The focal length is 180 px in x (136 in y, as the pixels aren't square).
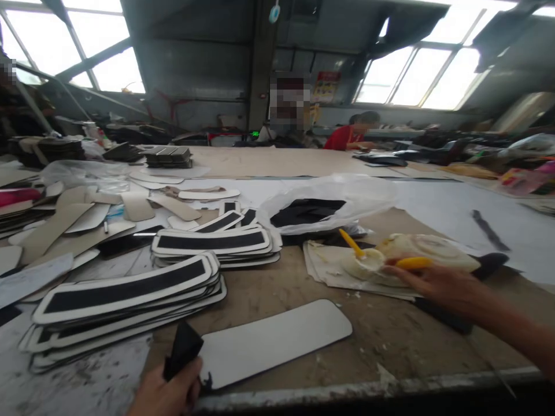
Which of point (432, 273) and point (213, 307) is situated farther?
point (213, 307)

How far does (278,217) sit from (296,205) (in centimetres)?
10.1

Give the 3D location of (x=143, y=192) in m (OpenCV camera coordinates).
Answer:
(-0.558, -0.086, 0.669)

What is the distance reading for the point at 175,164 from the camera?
0.965 meters

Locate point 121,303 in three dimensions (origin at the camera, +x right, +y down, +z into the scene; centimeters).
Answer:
(-23.7, 19.6, 23.8)

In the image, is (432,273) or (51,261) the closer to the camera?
(432,273)

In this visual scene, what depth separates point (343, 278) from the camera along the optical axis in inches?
17.05

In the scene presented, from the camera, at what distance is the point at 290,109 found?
3987 mm

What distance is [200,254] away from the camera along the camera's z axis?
13.43 inches

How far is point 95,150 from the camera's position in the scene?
0.916 metres

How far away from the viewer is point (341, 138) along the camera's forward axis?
2022 millimetres

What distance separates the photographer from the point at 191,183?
31.43 inches

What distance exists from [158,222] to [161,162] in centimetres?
64.8

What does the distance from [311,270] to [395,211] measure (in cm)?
56.7

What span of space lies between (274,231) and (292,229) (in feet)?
0.162

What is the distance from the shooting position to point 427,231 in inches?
28.16

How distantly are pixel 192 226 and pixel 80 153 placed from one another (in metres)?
1.010

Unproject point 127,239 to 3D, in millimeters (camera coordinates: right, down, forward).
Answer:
(-408, 116, 429)

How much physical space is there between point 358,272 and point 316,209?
29.4 cm

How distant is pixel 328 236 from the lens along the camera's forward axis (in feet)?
1.867
